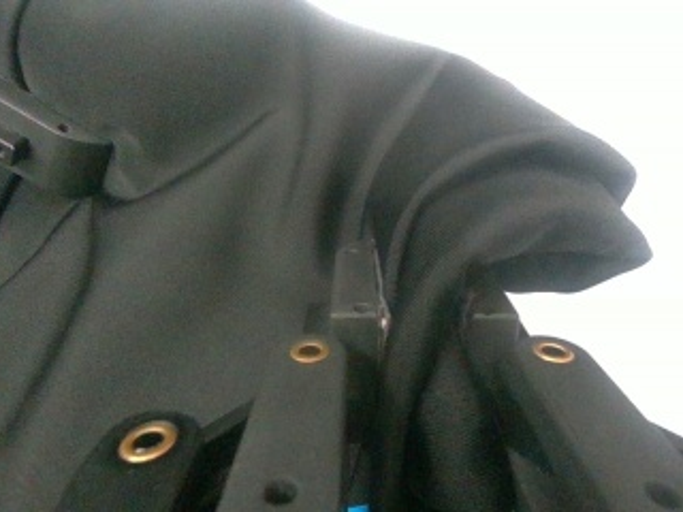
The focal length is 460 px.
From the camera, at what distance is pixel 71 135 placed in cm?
14.8

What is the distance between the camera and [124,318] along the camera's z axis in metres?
0.145

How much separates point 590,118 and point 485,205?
0.146m

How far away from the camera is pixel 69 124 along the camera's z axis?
6.09 inches

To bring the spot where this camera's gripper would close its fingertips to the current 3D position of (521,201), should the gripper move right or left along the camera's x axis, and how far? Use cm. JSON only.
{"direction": "right", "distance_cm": 2.3}

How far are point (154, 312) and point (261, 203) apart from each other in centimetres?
4.7

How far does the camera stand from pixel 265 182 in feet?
0.458

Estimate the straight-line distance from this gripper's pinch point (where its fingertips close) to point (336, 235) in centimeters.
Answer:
2.6

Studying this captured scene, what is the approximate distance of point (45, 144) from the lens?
147 millimetres

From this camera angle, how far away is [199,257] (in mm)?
142

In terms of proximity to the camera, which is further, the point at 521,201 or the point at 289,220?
the point at 289,220

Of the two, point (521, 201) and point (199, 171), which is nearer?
point (521, 201)

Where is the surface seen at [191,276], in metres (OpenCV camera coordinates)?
(-0.046, 0.006, 0.142)

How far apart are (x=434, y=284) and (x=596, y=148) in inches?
1.81

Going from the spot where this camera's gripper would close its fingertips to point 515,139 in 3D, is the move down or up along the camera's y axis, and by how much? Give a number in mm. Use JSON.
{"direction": "up", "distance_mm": 32}

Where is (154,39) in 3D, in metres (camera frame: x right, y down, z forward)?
(-0.057, -0.066, 0.143)

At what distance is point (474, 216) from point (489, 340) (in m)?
0.026

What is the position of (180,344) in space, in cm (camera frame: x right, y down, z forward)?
(-4.8, 2.6, 13.9)

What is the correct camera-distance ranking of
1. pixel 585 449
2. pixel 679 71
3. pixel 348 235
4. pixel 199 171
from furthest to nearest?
pixel 679 71, pixel 199 171, pixel 348 235, pixel 585 449

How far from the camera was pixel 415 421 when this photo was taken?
77mm

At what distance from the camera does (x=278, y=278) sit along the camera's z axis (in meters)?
0.134

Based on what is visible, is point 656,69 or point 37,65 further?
point 656,69

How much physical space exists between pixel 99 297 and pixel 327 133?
92 millimetres

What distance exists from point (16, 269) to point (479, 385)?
0.569 feet

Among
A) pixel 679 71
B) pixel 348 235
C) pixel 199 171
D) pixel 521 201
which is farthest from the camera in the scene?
pixel 679 71

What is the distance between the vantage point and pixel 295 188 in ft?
0.445

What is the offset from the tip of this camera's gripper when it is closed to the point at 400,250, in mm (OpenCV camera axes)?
(-1, -10, -16)
